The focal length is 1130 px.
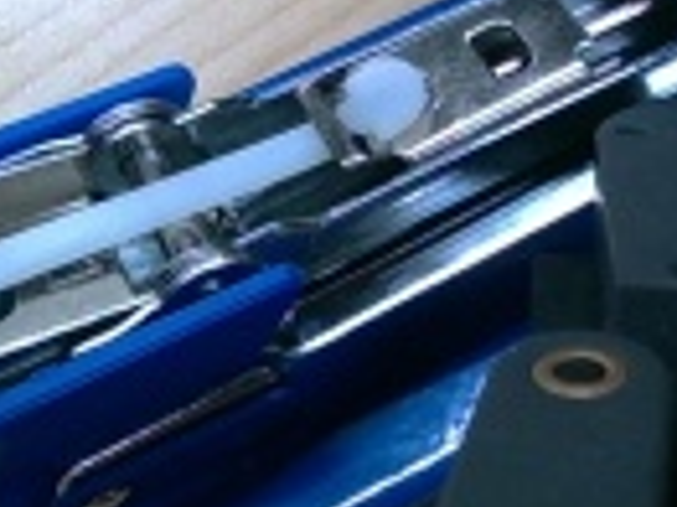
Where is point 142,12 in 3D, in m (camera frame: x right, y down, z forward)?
(-0.024, -0.031, 0.150)

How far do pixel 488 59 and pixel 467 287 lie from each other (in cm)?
2.1

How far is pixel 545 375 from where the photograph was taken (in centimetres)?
5.6

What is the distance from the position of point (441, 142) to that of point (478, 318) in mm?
16

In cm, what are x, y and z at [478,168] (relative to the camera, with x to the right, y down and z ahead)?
(1.2, -0.7, 9.8)

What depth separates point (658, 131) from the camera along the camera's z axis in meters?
0.079

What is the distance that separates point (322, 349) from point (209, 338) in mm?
12

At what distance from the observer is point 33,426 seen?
9.0 cm

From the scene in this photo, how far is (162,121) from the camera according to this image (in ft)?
0.329

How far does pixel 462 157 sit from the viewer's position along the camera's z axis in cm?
9.6

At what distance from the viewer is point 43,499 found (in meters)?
0.100

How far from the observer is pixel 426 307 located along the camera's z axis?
0.102 m

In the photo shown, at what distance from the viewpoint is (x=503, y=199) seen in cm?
10.0

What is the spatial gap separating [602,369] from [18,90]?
105mm

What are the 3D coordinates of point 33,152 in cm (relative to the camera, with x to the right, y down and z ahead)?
(-2.4, -0.9, 9.9)

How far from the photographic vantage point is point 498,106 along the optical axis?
0.097 meters

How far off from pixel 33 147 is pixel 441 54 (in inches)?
1.37

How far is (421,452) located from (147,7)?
78 millimetres
